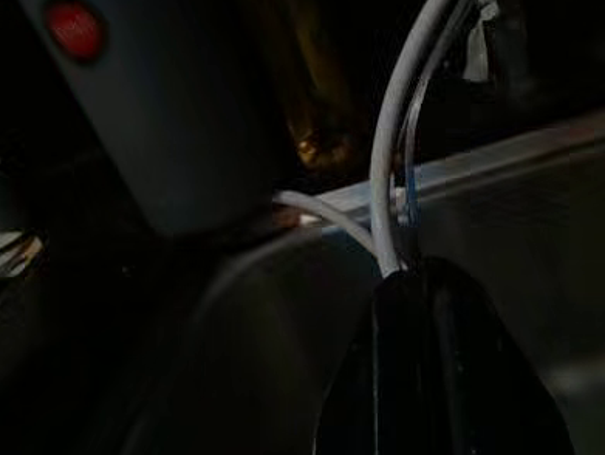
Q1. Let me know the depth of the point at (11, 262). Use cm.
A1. 35.7 cm.

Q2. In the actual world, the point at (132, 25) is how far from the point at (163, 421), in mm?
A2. 238 mm.

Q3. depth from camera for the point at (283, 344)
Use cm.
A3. 45.5 cm.

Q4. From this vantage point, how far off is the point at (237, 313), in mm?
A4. 438 mm.

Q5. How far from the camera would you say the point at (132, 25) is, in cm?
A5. 39.7 cm.

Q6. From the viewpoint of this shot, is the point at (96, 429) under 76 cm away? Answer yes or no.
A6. Yes.

